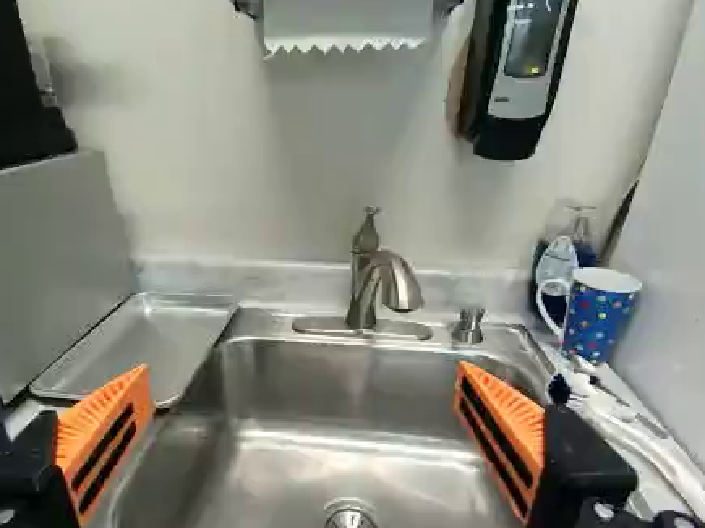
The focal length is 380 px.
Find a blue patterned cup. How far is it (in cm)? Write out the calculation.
Position in the image: (603, 295)
Opposite edges: (569, 357), (596, 267)
Span in the image = √((596 − 569)² + (357 − 267)²) = 94 px
Actual span ≈ 13.8 cm
Depth = focal length × actual span / span in the image = 380 × 13.8 / 94 = 55.8 cm
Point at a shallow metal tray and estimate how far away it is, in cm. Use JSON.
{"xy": [167, 334], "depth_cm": 66.6}
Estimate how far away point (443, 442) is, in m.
0.634
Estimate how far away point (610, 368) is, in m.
0.556
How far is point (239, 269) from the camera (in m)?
0.750
